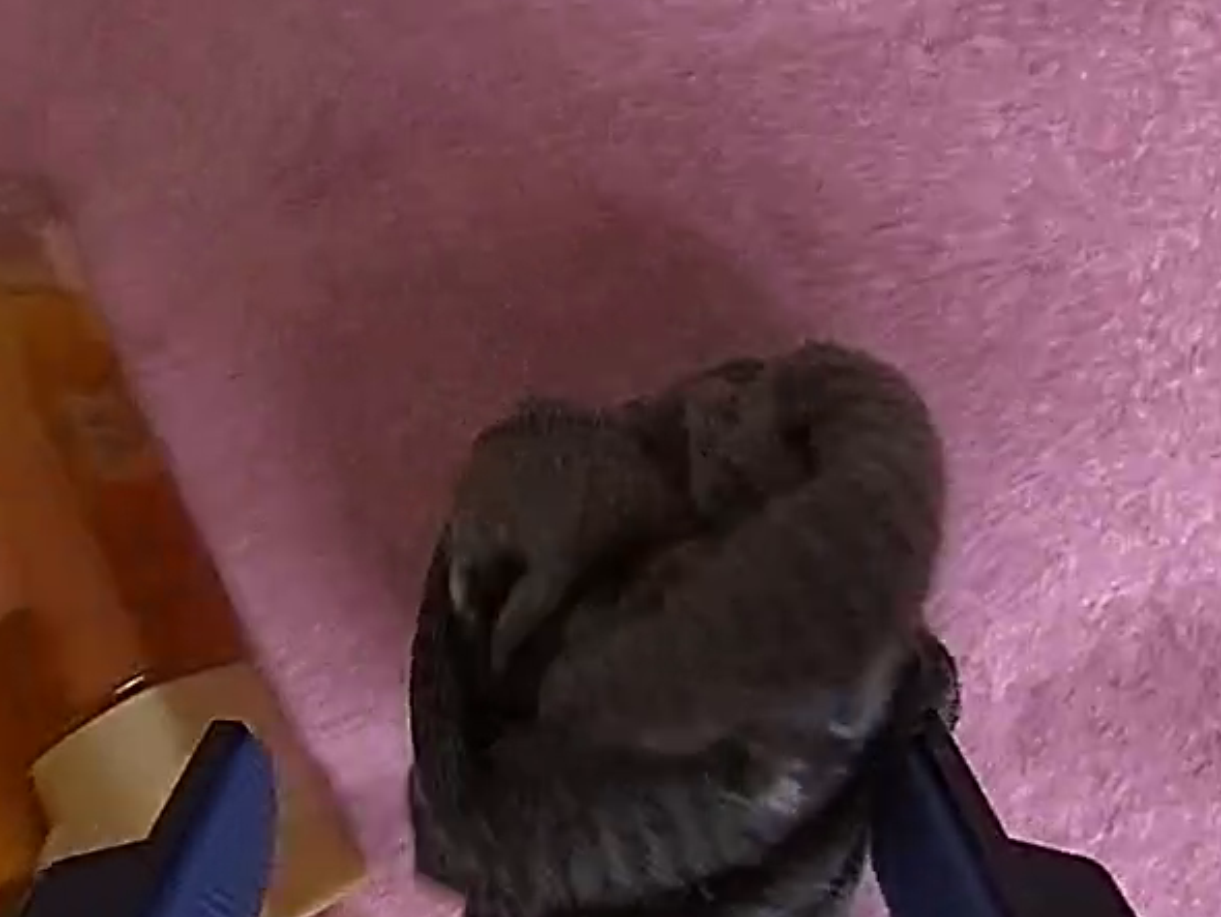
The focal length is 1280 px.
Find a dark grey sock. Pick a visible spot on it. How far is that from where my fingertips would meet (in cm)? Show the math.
Where the fingertips would meet: pixel (574, 775), depth ≈ 12.9 cm
Dark grey sock: pixel (673, 599), depth ≈ 10.5 cm
Forward = object depth − fingertip depth = 10.5 − 12.9 = -2.4 cm
Right of the fingertips ≈ 0.8 cm
Down from the fingertips ≈ -2.2 cm
Distance = √(forward² + right² + down²) = √((-2.4)² + 0.8² + (-2.2)²) = 3.4 cm
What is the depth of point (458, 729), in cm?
11.3
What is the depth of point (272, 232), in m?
0.17
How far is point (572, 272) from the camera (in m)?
0.15
